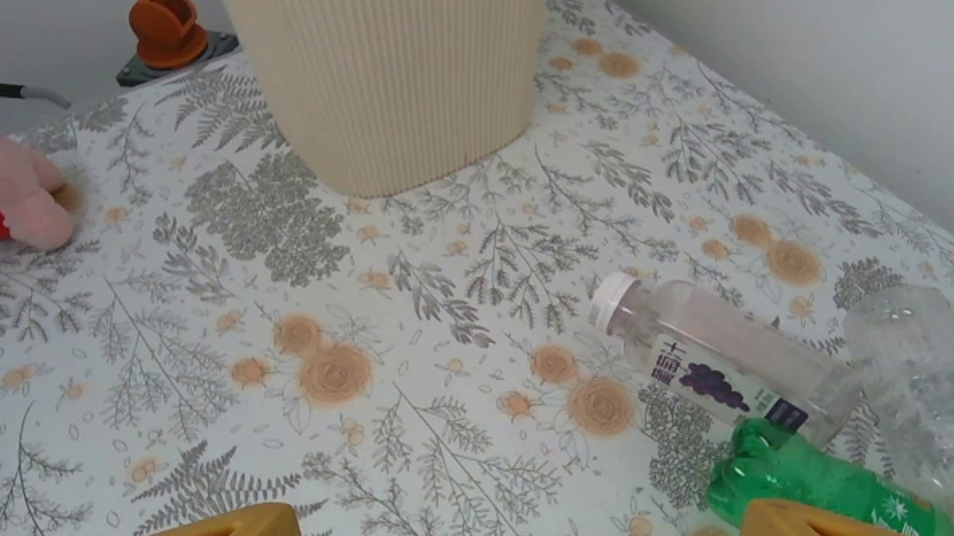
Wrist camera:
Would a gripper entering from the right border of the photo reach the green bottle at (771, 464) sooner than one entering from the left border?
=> yes
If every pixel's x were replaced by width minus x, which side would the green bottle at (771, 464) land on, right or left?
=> left
